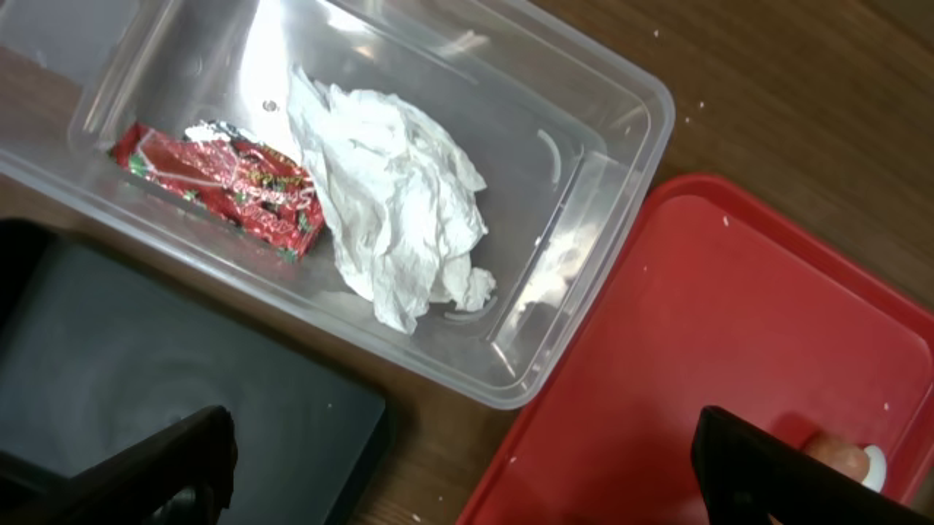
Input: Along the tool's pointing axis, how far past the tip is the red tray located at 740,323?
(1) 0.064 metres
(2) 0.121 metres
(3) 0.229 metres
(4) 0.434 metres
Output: (3)
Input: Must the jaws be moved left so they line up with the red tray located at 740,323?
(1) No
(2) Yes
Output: (1)
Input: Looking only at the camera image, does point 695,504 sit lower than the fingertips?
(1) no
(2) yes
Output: (2)
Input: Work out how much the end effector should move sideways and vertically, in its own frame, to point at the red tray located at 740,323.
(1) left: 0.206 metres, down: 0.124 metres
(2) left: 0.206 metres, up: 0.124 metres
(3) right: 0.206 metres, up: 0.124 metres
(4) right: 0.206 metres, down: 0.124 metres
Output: (4)
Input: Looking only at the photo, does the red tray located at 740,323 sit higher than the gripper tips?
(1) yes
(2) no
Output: (1)
